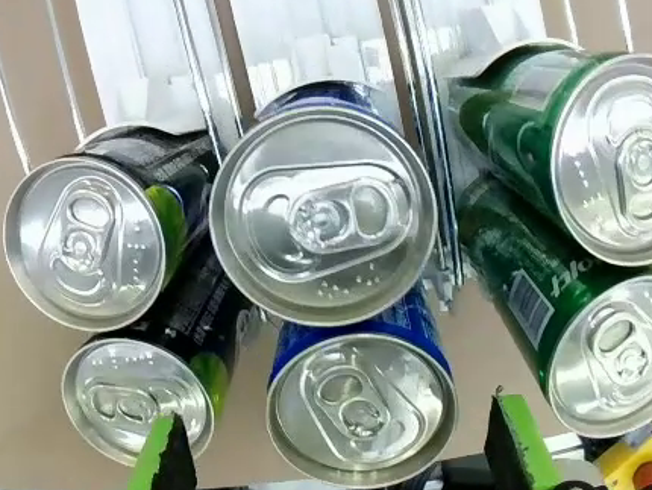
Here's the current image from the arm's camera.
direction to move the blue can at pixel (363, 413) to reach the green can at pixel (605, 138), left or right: right
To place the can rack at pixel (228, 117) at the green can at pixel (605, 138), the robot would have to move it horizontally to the right in the image.
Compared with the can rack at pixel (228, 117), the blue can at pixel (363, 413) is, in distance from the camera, closer.
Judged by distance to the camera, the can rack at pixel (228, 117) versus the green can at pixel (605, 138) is farther.
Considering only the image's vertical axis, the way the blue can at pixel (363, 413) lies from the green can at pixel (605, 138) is down.
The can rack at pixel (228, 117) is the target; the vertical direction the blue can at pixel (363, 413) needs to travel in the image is up.
